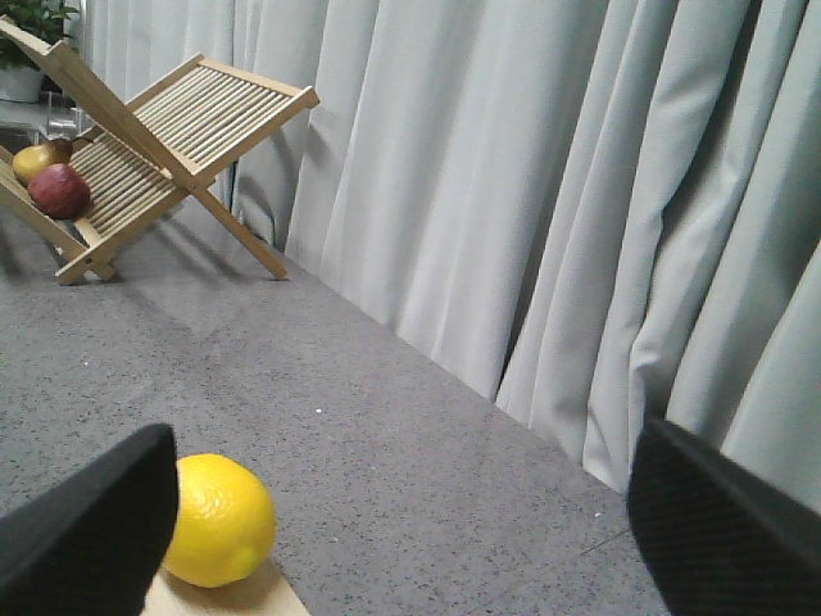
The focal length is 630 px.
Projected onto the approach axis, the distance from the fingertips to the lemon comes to 6.6 inches.
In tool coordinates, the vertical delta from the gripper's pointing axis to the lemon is 6.5 inches down.
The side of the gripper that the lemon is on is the left.
